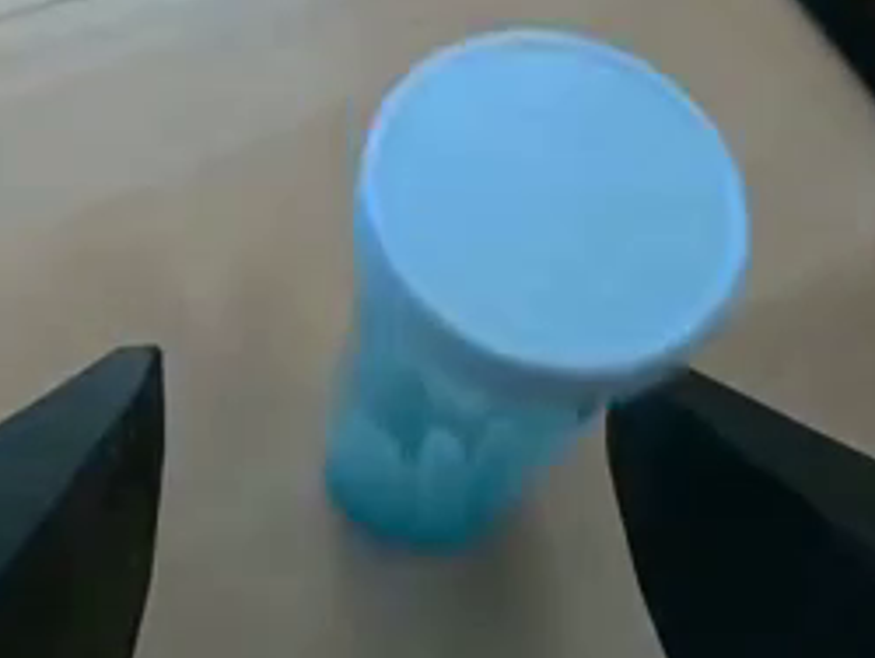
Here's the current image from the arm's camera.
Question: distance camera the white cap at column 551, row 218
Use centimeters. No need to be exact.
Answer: 8 cm

